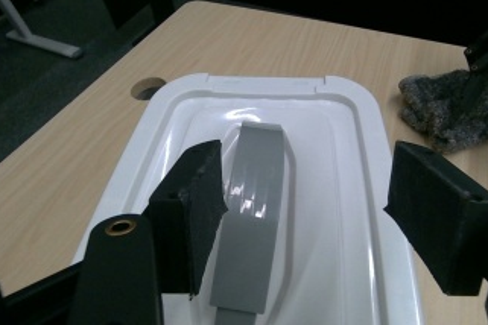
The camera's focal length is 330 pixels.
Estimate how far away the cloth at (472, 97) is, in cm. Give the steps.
Real size ≈ 8.1 cm
Edges: (469, 71), (478, 142)
Size in the image = √((478 − 469)² + (142 − 71)²) = 72 px
Distance from the camera = focal length × real size ÷ size in the image = 330 × 8.1 ÷ 72 = 37.1 cm
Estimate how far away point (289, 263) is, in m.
0.163
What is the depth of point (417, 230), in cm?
8.8
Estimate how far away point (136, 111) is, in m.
0.430
